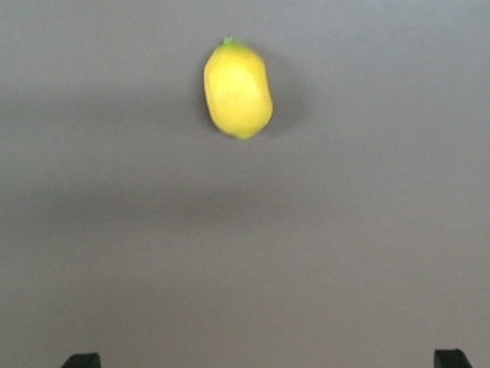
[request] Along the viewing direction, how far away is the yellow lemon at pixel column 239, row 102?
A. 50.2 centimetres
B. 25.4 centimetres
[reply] A
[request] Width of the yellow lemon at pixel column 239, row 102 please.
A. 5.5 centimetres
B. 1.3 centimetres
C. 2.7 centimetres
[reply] A
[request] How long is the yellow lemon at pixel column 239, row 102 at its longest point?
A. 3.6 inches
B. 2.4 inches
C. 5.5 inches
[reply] A
